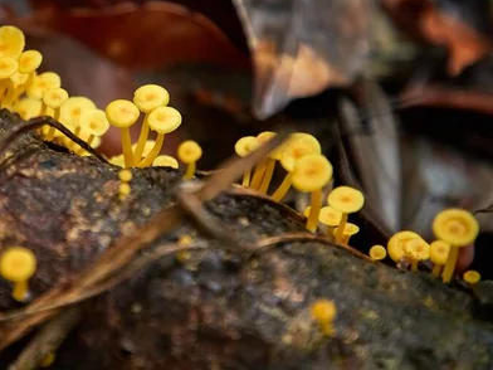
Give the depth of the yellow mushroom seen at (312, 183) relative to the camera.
16.9 cm
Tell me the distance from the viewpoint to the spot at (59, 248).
17.2 cm
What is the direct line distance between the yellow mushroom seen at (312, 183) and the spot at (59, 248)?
3.7 cm
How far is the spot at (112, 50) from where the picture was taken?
27.7 cm
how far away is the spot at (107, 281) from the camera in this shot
16.6 cm
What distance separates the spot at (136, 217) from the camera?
17.5 cm
